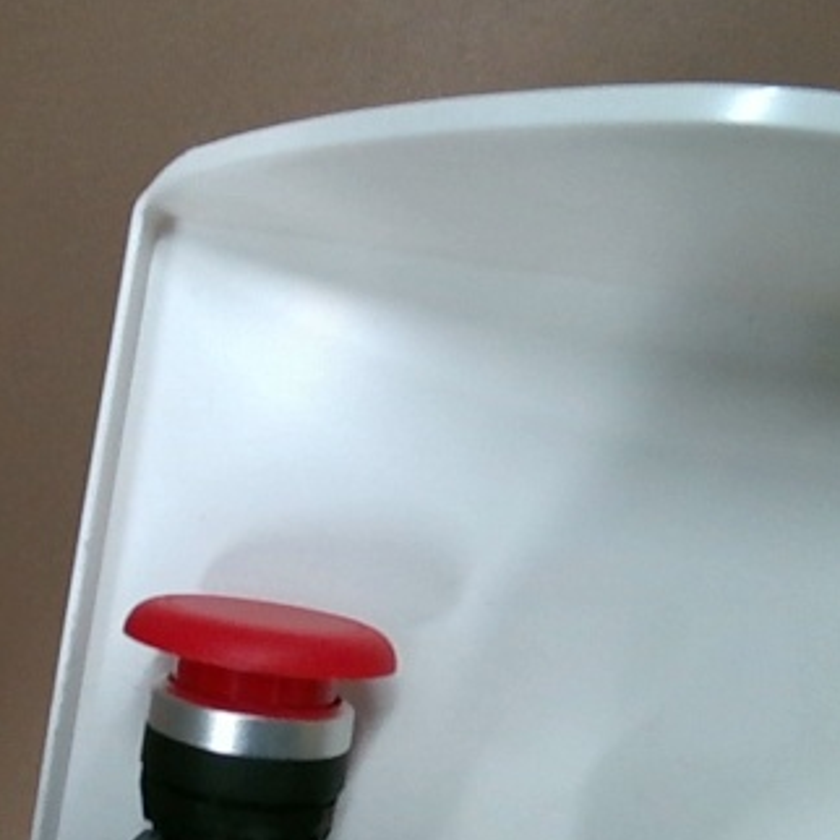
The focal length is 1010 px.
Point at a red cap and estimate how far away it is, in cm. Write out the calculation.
Pixel: (264, 658)
Endpoints: (134, 638), (376, 675)
Span in pixels = sqrt((376 - 134)**2 + (675 - 638)**2) = 245 px
Real span ~ 3.3 cm
Distance = focal length * real span / span in pixels = 1010 * 3.3 / 245 = 13.6 cm
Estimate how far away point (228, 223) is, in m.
0.161
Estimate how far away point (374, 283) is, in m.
0.163
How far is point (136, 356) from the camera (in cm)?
16.4
